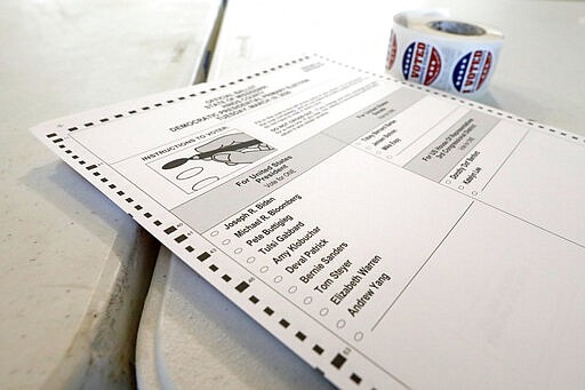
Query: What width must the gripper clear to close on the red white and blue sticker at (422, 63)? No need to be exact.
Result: Approximately 43 mm
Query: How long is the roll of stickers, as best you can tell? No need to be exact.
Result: Approximately 102 mm
